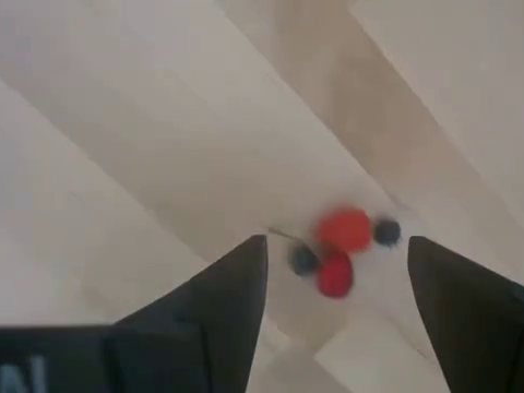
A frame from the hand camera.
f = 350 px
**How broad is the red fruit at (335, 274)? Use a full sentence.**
The true width of the red fruit at (335, 274) is 1.9 cm.

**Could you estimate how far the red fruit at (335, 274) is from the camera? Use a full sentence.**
Looking through the camera, the red fruit at (335, 274) is about 18.2 cm away.

